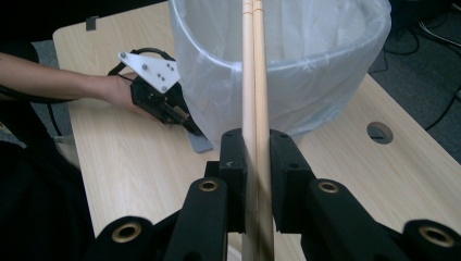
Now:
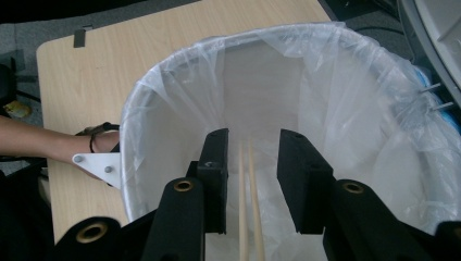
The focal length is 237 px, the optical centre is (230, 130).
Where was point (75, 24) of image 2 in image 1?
hidden
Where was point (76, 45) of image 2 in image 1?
[88, 29]
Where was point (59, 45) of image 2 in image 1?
[73, 29]
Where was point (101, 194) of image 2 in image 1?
[121, 134]
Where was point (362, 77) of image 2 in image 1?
out of view
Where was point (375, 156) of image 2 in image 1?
[337, 26]
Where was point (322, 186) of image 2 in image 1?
on the gripper
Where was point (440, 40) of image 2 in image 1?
out of view
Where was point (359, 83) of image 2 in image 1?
out of view
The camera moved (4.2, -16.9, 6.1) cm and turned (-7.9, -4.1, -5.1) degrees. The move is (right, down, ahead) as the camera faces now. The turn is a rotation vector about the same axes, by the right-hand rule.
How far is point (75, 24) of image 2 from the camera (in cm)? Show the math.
Same point in image 1: hidden, so can't triangulate
Depth ≈ 129.5 cm
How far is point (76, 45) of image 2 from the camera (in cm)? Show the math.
Same point in image 1: (88, 29)
Lens distortion: small
With the camera's turn undone = (88, 29) rotated by (7.9, 4.1, 5.1) degrees = (112, -20)
Parallax in y = -20 - 45 = -65 px
Pixels from centre = -20 - 130 = -150 px
Depth = (focal length · move down - pixels from centre · move ahead) / parallax = (237 · (-16.9) - (-150) · 6.1) / (-65) = (-4005.3 - (-915)) / (-65) = -3090.3 / (-65) = 47.5 cm
